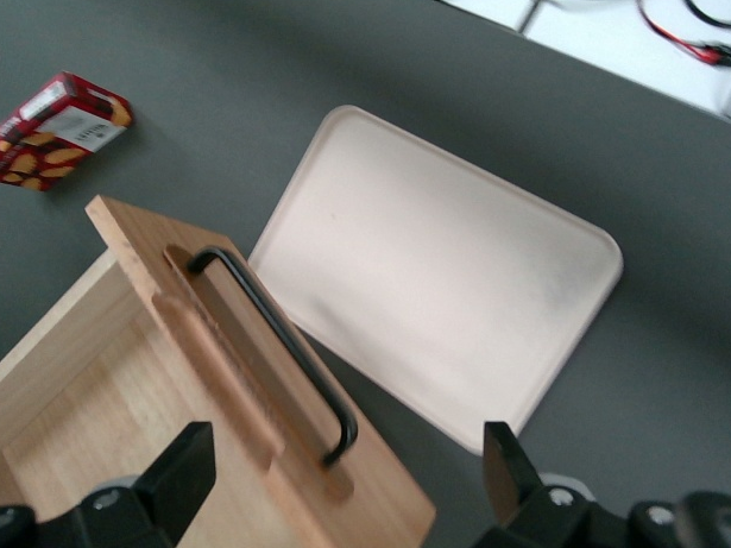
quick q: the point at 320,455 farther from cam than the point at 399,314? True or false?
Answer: false
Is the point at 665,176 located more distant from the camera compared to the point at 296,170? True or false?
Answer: false
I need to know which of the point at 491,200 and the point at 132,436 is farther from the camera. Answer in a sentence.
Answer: Comparing the point at 491,200 with the point at 132,436, the object at greater depth is the point at 491,200.
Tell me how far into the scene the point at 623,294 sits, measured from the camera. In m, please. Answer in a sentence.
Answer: The point at 623,294 sits 0.462 m from the camera.
